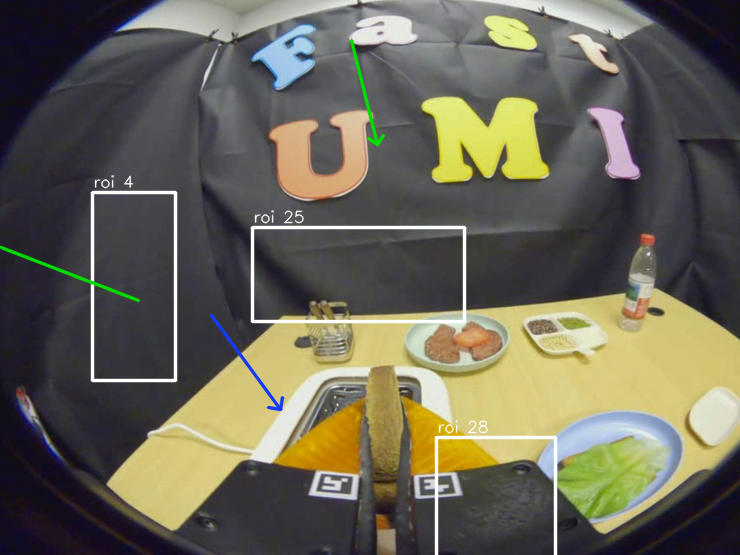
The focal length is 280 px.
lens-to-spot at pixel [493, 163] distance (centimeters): 67.5
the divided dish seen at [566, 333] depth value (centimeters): 44.7
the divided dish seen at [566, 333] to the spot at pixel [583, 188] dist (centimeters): 55.3
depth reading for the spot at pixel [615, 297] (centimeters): 56.5
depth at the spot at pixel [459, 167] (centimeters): 69.4
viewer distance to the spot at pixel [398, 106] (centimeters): 66.7
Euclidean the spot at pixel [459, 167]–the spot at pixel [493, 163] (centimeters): 10.3
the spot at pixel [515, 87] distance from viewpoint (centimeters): 57.6
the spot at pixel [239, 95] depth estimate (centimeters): 66.6
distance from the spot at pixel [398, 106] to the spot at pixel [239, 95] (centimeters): 55.5
